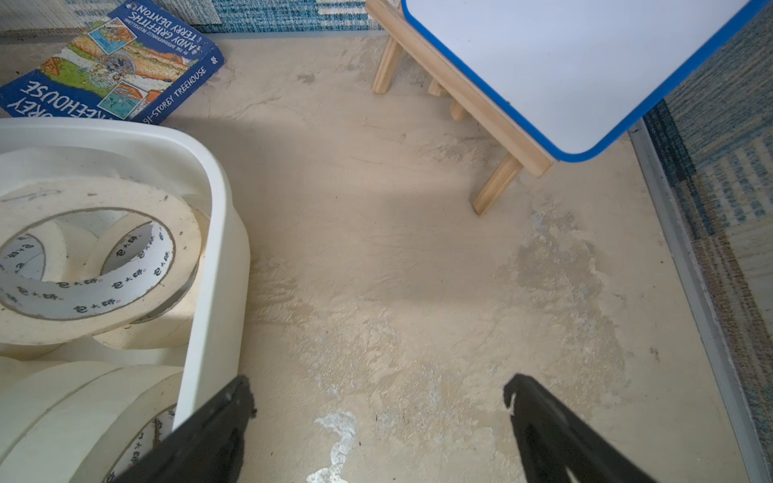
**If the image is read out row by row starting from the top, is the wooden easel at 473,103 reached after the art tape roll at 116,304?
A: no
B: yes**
A

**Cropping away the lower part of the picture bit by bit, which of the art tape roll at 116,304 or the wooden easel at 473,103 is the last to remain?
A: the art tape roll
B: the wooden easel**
B

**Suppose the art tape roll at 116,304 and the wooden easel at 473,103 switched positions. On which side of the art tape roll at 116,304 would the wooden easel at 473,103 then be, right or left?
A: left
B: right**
A

